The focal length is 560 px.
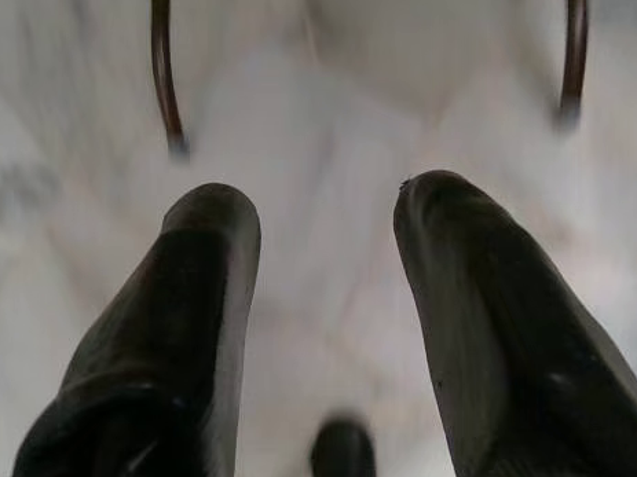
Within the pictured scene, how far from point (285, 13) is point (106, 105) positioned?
0.257 metres

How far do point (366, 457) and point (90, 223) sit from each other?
0.432m

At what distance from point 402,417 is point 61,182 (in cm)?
51.0

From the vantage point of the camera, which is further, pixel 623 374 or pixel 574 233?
pixel 574 233

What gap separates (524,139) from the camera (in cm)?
61.4

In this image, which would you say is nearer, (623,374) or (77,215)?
(623,374)

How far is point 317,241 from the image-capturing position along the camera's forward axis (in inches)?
25.19

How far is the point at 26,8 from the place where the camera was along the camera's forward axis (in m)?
0.805

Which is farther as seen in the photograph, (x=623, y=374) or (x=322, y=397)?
(x=322, y=397)

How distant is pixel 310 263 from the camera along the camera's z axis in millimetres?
638

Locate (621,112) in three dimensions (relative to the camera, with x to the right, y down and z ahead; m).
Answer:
(0.329, -0.137, 0.603)

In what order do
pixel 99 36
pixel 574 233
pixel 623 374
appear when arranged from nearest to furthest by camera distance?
pixel 623 374 < pixel 574 233 < pixel 99 36

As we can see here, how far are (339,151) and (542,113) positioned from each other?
230 mm

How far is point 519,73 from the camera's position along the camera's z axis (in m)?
0.626

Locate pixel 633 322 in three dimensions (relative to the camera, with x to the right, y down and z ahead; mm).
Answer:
(332, 89, 580)

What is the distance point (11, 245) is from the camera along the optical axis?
0.710 meters

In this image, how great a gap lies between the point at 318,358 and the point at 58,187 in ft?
1.305

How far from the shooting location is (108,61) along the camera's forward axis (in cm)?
74.0

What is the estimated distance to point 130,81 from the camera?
72.0 cm

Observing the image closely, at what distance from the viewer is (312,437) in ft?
2.001

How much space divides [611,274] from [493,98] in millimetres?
231

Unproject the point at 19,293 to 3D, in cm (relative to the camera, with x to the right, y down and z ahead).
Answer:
(-37.5, 6.9, 69.4)

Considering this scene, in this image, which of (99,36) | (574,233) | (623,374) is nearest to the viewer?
(623,374)
